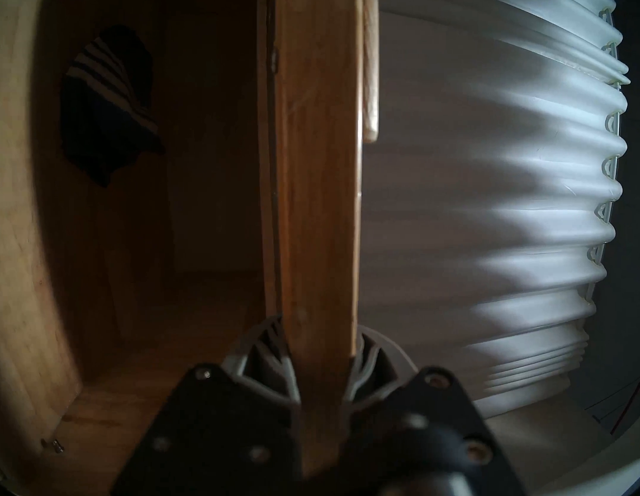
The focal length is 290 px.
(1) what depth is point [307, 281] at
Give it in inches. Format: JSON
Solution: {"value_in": 3.3}
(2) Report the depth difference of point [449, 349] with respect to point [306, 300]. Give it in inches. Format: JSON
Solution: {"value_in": 51.4}
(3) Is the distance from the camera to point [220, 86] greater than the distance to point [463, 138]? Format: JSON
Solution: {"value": false}
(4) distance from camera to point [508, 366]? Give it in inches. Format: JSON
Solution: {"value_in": 51.0}
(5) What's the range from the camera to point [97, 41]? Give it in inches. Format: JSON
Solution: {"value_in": 7.0}
